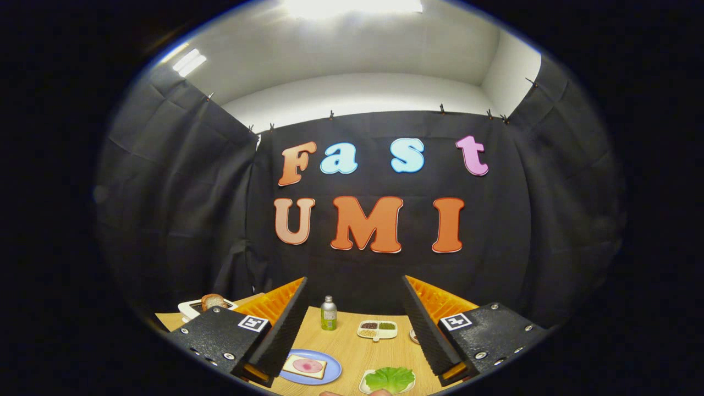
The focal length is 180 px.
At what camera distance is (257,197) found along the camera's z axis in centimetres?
115.3

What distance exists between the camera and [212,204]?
0.88m

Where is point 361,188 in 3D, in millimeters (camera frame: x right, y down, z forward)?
(21, -102, 951)

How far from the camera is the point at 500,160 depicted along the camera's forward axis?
2.671ft

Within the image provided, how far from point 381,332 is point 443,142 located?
1142 millimetres

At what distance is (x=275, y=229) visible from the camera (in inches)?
41.98

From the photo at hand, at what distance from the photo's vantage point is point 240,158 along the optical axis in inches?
44.49

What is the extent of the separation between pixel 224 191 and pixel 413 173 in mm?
1205

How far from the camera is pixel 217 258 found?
86.6cm

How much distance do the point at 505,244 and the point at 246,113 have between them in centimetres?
332.5

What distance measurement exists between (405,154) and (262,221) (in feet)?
3.38

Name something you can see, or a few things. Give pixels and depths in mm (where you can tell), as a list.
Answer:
- small metal bottle [329, 313]: 545 mm
- white divided dish [377, 329]: 554 mm
- leafy greens [390, 378]
- wooden table [352, 344]
- blue plate [330, 376]
- white toaster [190, 308]

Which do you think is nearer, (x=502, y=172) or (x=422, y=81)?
(x=502, y=172)

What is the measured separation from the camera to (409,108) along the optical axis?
4.098 feet

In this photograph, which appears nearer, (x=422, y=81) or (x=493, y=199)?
(x=493, y=199)

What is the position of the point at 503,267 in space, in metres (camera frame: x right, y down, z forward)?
(0.767, 0.375, 0.654)

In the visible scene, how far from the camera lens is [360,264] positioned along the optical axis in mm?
850

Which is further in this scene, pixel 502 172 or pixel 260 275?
pixel 260 275
